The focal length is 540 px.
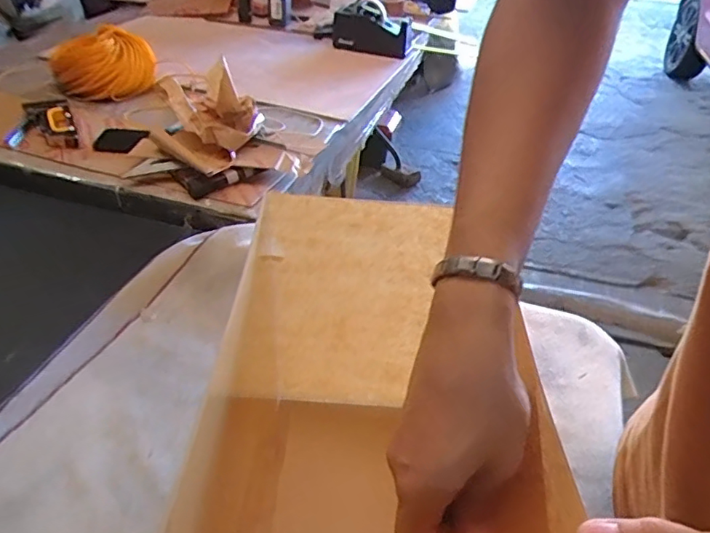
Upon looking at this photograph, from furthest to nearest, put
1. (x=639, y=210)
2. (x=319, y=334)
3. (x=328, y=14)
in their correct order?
(x=639, y=210), (x=328, y=14), (x=319, y=334)

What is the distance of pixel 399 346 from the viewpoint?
527 mm

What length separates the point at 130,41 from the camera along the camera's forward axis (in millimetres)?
1142

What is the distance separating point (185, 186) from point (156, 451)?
0.453 metres

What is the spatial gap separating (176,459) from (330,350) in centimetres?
18.0

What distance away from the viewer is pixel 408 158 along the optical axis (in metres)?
2.613

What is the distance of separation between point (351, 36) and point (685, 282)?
150.0 centimetres

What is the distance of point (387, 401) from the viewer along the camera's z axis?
580 mm

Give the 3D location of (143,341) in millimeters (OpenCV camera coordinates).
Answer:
(-245, 87, 631)

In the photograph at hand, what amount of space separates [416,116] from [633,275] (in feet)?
4.321

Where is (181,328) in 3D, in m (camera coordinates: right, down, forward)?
(-0.207, 0.073, 0.650)

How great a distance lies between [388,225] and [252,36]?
1334mm

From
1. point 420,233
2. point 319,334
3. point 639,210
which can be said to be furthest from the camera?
point 639,210

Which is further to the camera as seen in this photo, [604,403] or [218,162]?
[218,162]

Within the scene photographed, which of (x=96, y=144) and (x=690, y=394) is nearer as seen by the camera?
(x=690, y=394)

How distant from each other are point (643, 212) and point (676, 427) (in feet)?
8.327

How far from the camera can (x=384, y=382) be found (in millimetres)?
563

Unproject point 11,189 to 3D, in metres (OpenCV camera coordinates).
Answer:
(-0.563, -0.126, 0.892)

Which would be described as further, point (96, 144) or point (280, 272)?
point (96, 144)

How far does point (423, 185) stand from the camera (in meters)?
2.545

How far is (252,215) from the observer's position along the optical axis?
2.653 feet

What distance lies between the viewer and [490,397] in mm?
258

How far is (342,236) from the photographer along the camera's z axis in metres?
0.451
